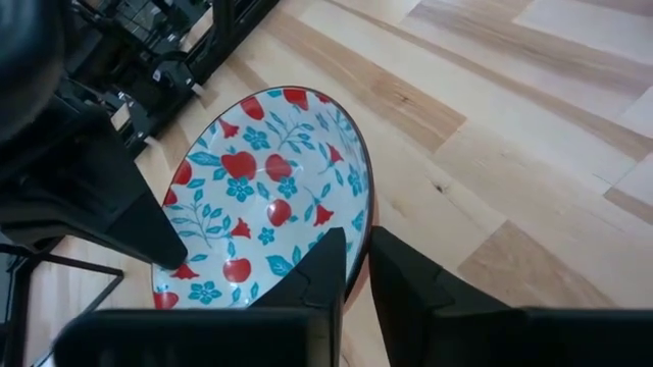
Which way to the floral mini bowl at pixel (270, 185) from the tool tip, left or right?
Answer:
Left.
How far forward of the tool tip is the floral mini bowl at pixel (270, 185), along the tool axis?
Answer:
6.1 cm.
